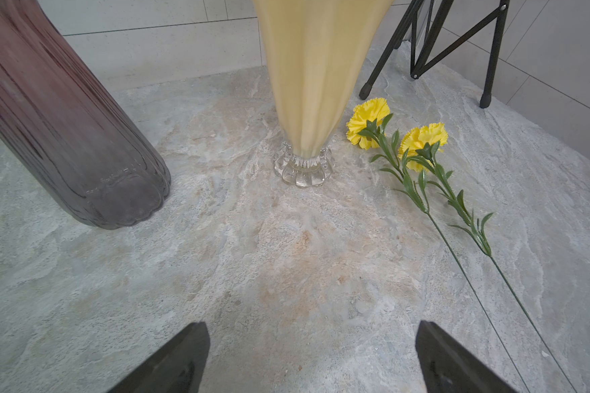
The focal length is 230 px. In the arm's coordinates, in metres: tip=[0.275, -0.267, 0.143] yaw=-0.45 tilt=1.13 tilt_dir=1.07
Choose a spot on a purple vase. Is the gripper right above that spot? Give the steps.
Purple vase: at (69, 129)
Going straight down, the gripper lands at: (299, 357)
Gap right in the image ~ -0.184 m
Gap up in the image ~ 0.126 m
Image right, in the arm's axes = (cos(yaw), sin(yaw)) = (cos(-0.45), sin(-0.45)) = (0.900, -0.435)
Image up, in the arm's axes = (-sin(yaw), cos(yaw)) = (0.435, 0.900)
Move = gap right * image right + gap up * image up = -0.184 * (0.900, -0.435) + 0.126 * (0.435, 0.900) = (-0.111, 0.193) m
New position = tip + move = (0.275, -0.267) + (-0.111, 0.193) = (0.164, -0.074) m
Distance to move = sqrt((-0.111)**2 + 0.193**2) = 0.223 m
Lined up (within 0.02 m)? 0.223 >= 0.02, so no
